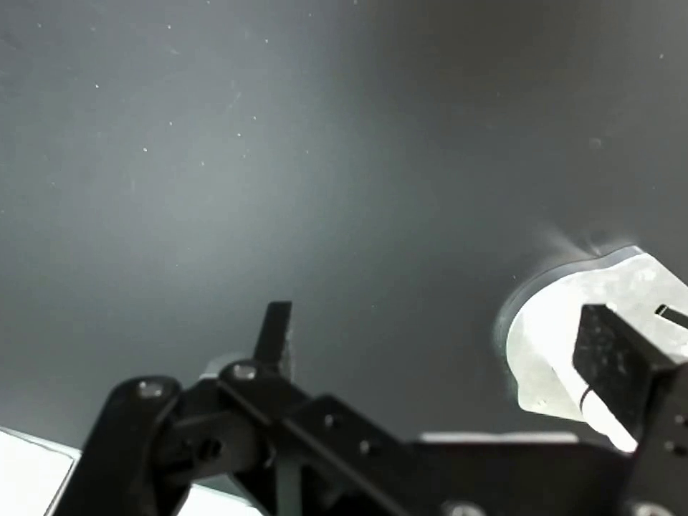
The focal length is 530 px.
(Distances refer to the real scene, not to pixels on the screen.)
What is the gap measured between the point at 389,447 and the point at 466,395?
1.610ft

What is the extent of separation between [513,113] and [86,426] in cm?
50.7

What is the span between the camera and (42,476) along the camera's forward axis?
1.734ft

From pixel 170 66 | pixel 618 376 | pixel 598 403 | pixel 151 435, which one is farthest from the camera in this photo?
pixel 598 403

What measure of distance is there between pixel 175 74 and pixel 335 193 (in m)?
0.152

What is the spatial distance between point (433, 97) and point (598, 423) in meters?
0.295

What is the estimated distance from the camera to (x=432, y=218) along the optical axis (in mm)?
456

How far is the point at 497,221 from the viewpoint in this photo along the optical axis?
46.0 centimetres

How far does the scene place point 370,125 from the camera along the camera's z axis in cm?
41.8

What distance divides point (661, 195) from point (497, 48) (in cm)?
19.9

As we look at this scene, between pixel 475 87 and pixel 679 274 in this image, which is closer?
pixel 475 87

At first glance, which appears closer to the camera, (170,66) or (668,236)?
(170,66)

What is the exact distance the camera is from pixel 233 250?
0.459 meters

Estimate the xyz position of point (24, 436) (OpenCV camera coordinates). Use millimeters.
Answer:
(-331, 185, 541)

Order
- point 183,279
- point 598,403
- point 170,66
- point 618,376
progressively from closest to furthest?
point 618,376
point 170,66
point 598,403
point 183,279

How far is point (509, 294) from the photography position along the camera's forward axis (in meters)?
0.494

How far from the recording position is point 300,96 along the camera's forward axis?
1.329 feet

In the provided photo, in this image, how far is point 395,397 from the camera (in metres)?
0.543

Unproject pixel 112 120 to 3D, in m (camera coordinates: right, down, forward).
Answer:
(-0.178, -0.106, 0.404)

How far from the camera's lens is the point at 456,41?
394mm

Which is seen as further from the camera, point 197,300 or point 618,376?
point 197,300

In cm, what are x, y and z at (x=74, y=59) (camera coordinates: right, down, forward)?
(-19.6, -14.5, 38.3)

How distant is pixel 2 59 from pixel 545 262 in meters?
0.466
